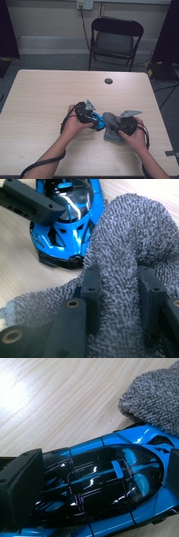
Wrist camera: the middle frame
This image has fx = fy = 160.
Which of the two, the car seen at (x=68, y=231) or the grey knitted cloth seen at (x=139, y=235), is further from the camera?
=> car
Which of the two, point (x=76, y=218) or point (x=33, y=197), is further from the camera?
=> point (x=76, y=218)
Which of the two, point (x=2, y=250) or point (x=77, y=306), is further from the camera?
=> point (x=2, y=250)
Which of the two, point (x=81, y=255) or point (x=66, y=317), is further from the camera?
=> point (x=81, y=255)
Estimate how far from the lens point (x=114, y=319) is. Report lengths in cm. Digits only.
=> 7.0
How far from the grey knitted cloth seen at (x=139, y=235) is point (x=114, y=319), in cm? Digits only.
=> 4.5
